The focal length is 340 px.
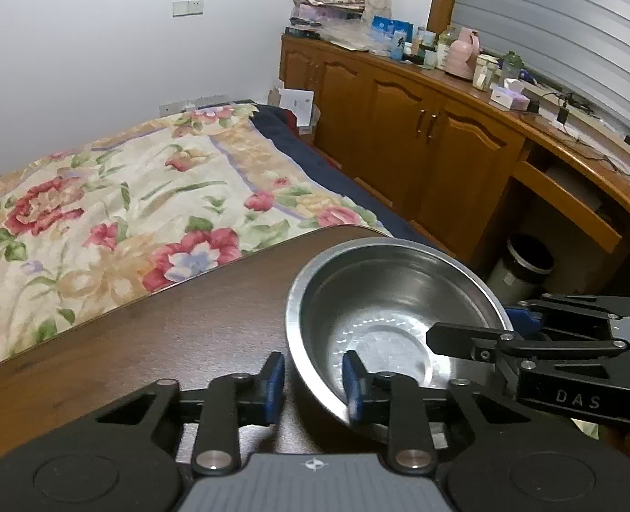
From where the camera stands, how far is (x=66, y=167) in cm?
78.7

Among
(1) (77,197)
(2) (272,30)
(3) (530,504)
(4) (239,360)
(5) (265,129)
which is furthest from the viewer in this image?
(2) (272,30)

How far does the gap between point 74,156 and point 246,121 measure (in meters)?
0.58

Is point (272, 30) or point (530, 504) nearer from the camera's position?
point (530, 504)

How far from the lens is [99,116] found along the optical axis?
137.4 centimetres

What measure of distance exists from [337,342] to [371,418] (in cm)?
8.9

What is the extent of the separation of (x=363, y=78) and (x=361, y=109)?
5.67 inches

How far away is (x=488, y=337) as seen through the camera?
15.1 cm

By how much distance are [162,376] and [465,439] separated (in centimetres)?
15.3

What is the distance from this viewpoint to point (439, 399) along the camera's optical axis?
0.289 feet

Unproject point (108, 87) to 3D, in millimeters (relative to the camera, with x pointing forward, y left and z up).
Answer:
(1316, 1033, 874)

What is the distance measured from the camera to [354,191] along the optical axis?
840 mm

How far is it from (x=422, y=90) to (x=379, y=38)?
49.1 cm

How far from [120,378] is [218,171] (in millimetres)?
734

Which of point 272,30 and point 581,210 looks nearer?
point 581,210

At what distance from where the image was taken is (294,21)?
5.194 feet

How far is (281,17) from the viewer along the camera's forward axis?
5.204 ft

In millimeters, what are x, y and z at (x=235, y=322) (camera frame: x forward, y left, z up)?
(193, 47, -39)

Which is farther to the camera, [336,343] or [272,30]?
[272,30]

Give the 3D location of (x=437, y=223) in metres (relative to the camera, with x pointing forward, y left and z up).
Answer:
(1.249, -0.474, 0.132)

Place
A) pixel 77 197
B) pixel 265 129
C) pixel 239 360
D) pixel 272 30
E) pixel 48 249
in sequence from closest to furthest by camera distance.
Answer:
pixel 239 360 < pixel 48 249 < pixel 77 197 < pixel 265 129 < pixel 272 30

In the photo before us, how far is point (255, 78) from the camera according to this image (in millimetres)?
1788

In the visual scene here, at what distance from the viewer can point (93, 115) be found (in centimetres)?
135.4
